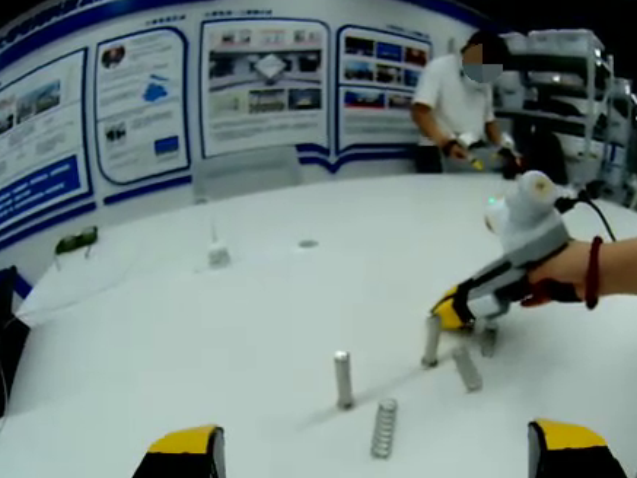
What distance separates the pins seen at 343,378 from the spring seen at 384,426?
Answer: 5.2 cm
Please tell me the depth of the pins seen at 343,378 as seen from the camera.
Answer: 21.9 cm
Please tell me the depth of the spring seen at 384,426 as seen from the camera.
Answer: 20.5 cm
